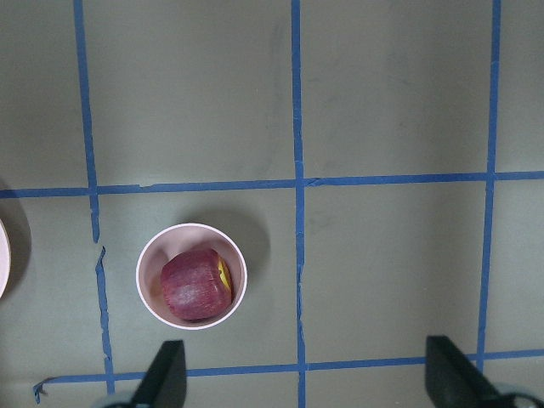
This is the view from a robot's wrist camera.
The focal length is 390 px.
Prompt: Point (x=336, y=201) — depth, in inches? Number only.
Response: 18.7

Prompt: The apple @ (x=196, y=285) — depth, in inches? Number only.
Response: 16.5

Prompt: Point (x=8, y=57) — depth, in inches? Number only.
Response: 17.1

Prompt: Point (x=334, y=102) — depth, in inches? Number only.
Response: 18.0

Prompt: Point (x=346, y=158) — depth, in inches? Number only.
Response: 18.4

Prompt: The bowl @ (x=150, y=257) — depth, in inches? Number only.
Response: 17.2

